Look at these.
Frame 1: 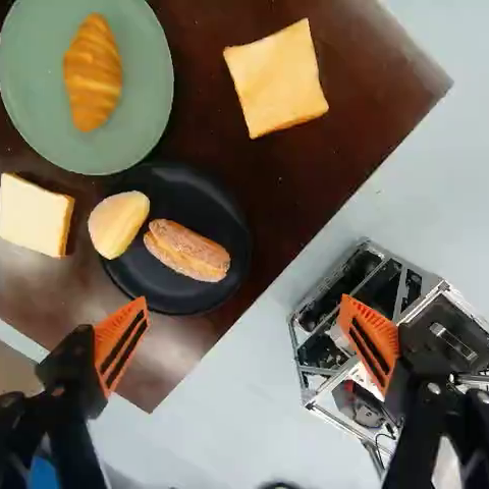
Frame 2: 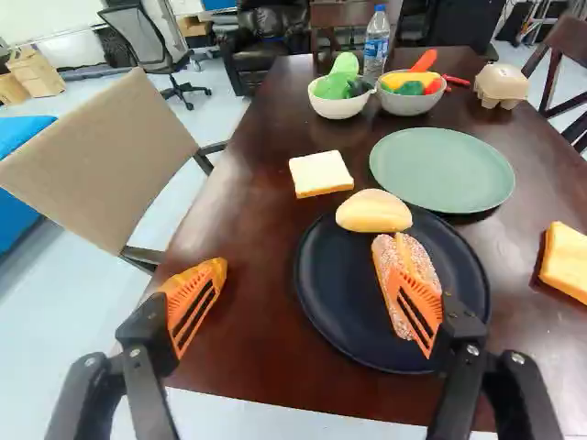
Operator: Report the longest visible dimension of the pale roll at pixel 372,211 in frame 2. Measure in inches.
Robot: I'd guess 4.2 inches.
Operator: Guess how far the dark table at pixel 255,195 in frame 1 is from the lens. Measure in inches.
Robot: Close to 15.1 inches.
